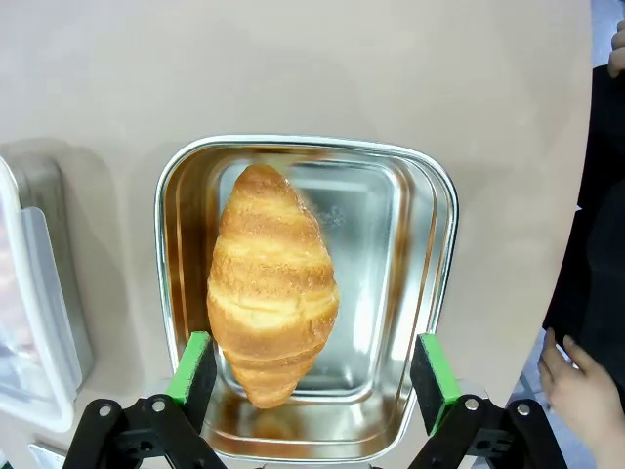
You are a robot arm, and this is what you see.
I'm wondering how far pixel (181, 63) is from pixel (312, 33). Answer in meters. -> 0.073 m
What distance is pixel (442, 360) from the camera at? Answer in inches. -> 4.3 in
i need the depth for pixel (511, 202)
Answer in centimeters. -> 19.6 cm
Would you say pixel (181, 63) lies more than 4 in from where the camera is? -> Yes
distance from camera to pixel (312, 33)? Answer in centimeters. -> 16.6 cm
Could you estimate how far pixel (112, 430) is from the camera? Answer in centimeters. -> 7.5 cm
